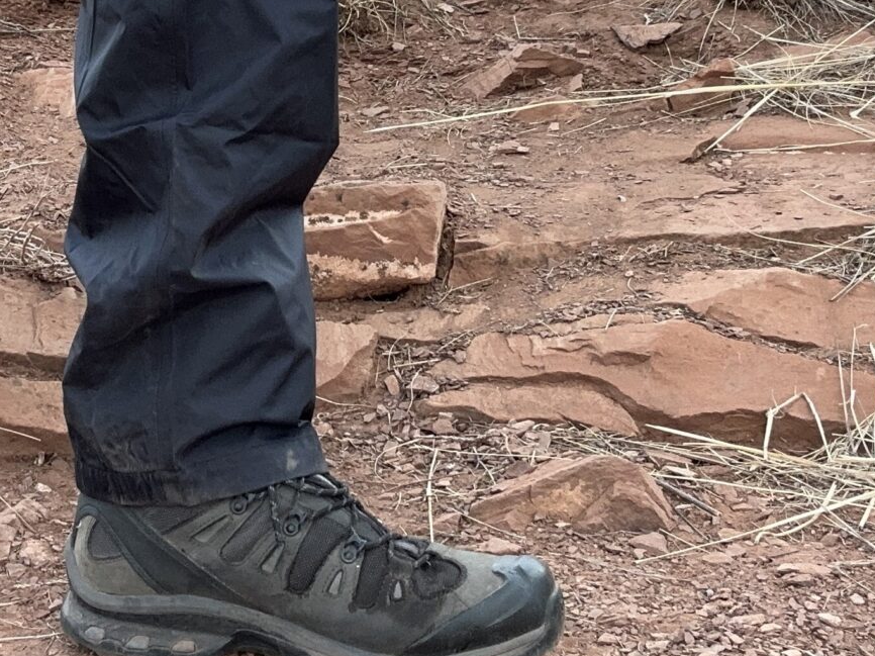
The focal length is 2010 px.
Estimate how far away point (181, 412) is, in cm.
112.4
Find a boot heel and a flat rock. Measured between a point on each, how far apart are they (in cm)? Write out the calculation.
Boot heel: at (141, 636), depth ≈ 115.1 cm
Flat rock: at (692, 382), depth ≈ 143.0 cm
Offset across the image ≈ 40.3 cm
Depth offset = 143.0 − 115.1 = 27.9 cm
Straight-line distance = √(offset across the image² + depth offset²) = √(40.3² + 27.9²) = 49.0 cm
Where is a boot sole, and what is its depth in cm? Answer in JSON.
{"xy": [294, 649], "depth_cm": 112.5}
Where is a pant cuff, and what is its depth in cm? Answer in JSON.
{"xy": [209, 470], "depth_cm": 112.8}
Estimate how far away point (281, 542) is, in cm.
112.8
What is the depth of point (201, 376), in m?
1.120
